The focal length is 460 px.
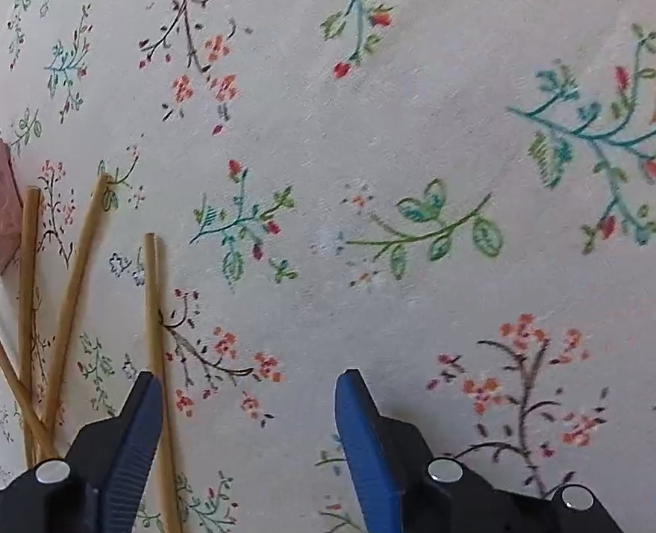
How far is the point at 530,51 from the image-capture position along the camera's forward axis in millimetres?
98

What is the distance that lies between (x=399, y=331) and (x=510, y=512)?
0.200 feet

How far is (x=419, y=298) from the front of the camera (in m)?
0.12

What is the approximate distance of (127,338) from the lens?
0.18 m

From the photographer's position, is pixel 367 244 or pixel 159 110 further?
pixel 159 110

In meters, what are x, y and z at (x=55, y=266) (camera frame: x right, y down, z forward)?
(-0.136, 0.000, 0.202)

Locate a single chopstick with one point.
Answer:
(169, 434)

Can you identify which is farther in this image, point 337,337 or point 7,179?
point 7,179

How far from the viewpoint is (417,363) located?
0.409 ft

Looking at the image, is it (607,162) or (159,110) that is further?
(159,110)

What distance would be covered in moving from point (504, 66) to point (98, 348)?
19.6 centimetres

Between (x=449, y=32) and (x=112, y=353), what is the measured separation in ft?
0.60

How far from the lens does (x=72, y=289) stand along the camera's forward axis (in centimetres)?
19.0

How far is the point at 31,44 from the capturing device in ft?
0.64

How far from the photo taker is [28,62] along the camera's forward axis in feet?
0.65

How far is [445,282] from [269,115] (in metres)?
0.07

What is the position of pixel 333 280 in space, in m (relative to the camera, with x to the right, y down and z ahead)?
(0.002, 0.004, 0.133)

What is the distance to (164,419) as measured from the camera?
17.5cm
